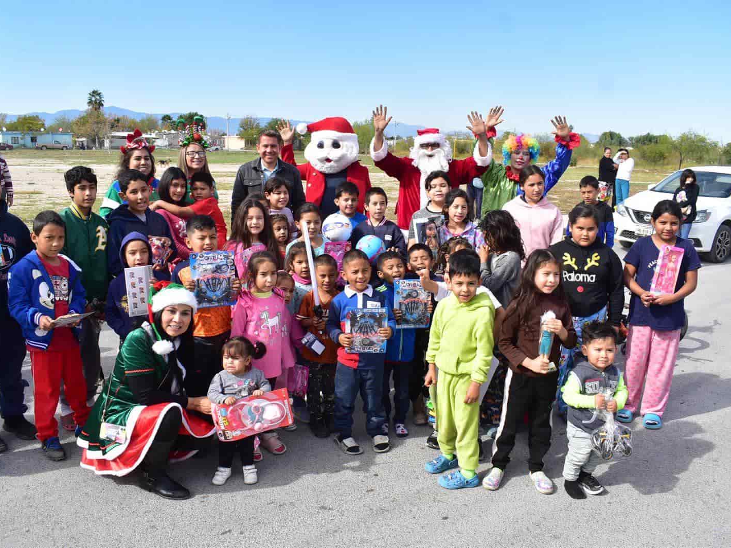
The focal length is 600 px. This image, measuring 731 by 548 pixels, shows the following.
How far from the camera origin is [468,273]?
153 inches

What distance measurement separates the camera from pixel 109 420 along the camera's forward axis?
150 inches

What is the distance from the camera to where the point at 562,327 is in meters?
3.99

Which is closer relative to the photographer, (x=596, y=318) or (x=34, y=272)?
(x=34, y=272)

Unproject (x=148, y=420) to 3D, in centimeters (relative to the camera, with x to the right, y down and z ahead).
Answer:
(-134, 91, 371)

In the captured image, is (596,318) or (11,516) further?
(596,318)

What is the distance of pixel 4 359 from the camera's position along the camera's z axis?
14.1 ft

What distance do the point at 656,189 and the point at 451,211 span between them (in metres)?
10.4

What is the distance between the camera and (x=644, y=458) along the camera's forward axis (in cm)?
441

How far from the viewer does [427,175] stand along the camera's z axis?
258 inches

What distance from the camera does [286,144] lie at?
7.00 m

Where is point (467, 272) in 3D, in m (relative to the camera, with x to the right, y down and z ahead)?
(0.66, -0.01, 3.89)

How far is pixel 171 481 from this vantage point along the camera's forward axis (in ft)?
12.4

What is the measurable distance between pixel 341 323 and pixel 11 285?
7.43 feet

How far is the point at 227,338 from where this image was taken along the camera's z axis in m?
4.43

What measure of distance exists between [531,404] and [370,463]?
1.18 meters

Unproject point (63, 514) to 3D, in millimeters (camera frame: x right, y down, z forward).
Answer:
(-1774, 1416, 3497)

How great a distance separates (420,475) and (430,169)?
141 inches

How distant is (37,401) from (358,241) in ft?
8.84

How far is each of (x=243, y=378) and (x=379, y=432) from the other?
3.81ft

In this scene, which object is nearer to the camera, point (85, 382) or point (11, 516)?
point (11, 516)
